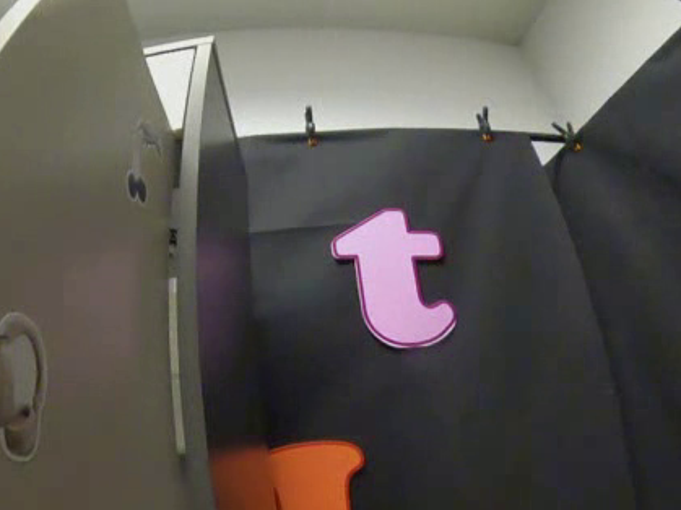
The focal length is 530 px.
Which is at a greater distance from the camera, the spot at pixel 566,440 or the spot at pixel 236,437?
(a) the spot at pixel 566,440
(b) the spot at pixel 236,437
a
Estimate the real-world distance between the spot at pixel 629,237 and the spot at pixel 616,424.
(a) 32.7 inches
(b) 15.3 inches
b
Find the depth of the spot at pixel 418,291.
(a) 60.2 inches
(b) 19.7 inches
(c) 34.5 inches
(d) 105.1 inches
c
How much more depth does the spot at pixel 400,101 have than the spot at pixel 629,237?
(a) 40.2 inches
(b) 61.3 inches
a
Estimate the true distance between the spot at pixel 400,101 and the spot at pixel 236,437.
(a) 122.8 inches
(b) 67.5 inches
b
